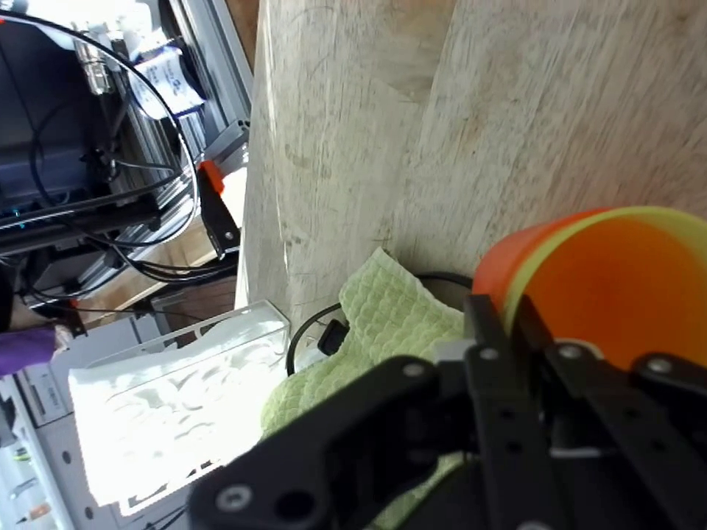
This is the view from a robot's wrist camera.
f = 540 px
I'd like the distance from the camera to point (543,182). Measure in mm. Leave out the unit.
250
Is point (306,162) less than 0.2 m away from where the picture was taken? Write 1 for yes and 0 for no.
0
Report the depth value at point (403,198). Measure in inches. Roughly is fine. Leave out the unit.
13
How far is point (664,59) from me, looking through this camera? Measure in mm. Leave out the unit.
195
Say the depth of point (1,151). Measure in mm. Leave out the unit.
655
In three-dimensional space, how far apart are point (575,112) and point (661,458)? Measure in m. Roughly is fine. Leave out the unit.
0.18
